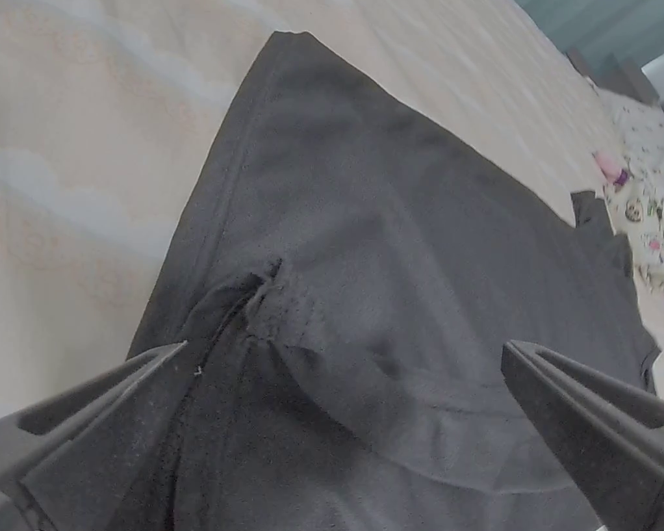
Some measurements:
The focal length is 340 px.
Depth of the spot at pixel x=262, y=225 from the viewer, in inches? ~5.2 in
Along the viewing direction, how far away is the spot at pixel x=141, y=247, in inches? ~4.4 in
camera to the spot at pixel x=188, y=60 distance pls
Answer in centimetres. ~13.5 cm
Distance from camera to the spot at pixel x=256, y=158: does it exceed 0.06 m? yes
